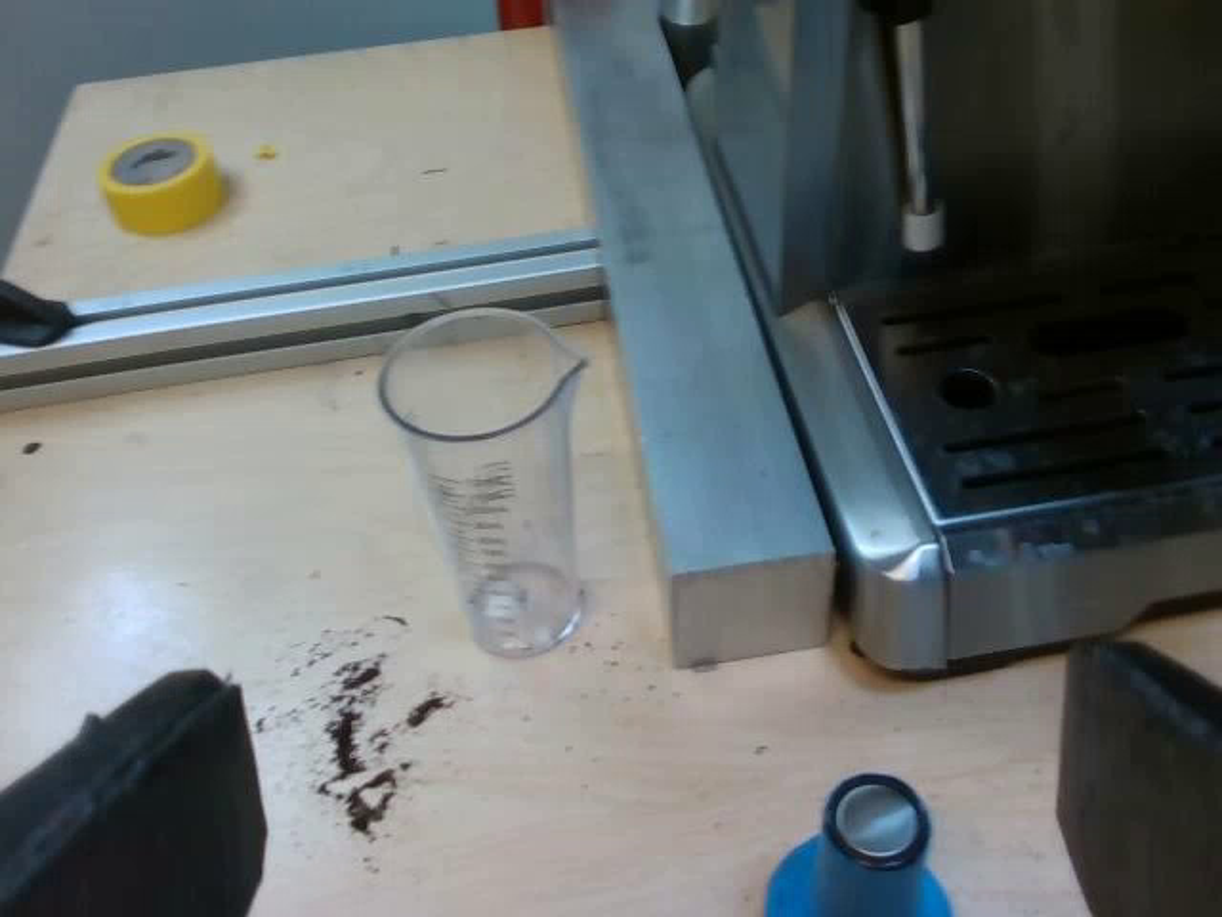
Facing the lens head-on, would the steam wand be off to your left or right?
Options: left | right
left
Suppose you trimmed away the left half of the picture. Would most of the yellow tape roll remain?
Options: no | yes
no
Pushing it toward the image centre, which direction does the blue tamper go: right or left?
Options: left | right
left
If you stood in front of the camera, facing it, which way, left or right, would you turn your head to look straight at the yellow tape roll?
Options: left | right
right
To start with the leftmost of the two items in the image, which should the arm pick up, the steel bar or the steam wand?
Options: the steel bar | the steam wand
the steel bar
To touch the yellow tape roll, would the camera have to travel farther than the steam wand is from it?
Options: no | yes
yes
